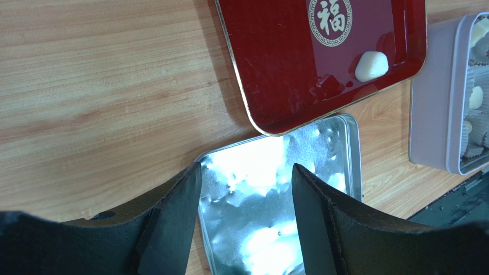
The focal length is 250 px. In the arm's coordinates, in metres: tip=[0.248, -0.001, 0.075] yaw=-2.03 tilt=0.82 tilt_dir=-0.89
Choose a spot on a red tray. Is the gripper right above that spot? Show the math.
Red tray: pixel (294, 61)
Going straight down, the gripper lands at: (215, 152)
Offset right in the image ≈ 0.078 m
Offset up in the image ≈ 0.080 m
Image right, in the arm's axes = (cos(yaw), sin(yaw)) = (cos(-2.03), sin(-2.03)) = (-0.443, -0.896)
Image up, in the arm's axes = (-sin(yaw), cos(yaw)) = (0.896, -0.443)
Move = offset right × image right + offset up × image up = 0.078 × (-0.443, -0.896) + 0.080 × (0.896, -0.443) = (0.037, -0.105) m
Target = tip + move = (0.248, -0.001) + (0.037, -0.105) = (0.285, -0.106) m
Length of the move = √(0.037² + (-0.105)²) = 0.111 m
Lined up (within 0.02 m)? 0.111 ≥ 0.02, so no
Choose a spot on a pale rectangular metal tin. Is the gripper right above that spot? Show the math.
Pale rectangular metal tin: pixel (246, 215)
Going straight down, the gripper lands at: (215, 152)
Offset right in the image ≈ 0.032 m
Offset up in the image ≈ -0.065 m
Image right, in the arm's axes = (cos(yaw), sin(yaw)) = (cos(-2.03), sin(-2.03)) = (-0.443, -0.896)
Image up, in the arm's axes = (-sin(yaw), cos(yaw)) = (0.896, -0.443)
Move = offset right × image right + offset up × image up = 0.032 × (-0.443, -0.896) + (-0.065) × (0.896, -0.443) = (-0.072, 0.000) m
Target = tip + move = (0.248, -0.001) + (-0.072, 0.000) = (0.176, -0.001) m
Length of the move = √((-0.072)² + 0.000²) = 0.072 m
Lined up (within 0.02 m)? 0.072 ≥ 0.02, so no
